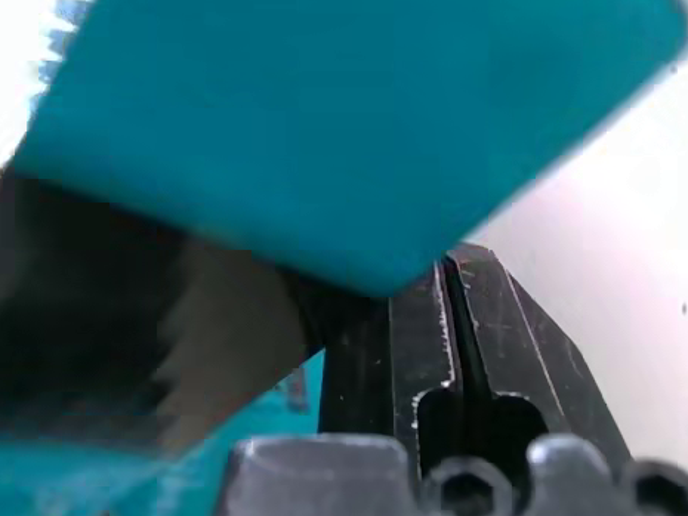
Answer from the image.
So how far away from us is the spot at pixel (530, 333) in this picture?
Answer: 6.8 cm
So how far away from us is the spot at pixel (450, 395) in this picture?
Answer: 6.1 cm
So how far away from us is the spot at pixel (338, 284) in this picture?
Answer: 6.8 cm
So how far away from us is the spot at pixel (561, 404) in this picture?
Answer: 6.1 cm
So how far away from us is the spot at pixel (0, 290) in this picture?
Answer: 7.7 cm
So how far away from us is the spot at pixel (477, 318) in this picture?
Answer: 6.8 cm
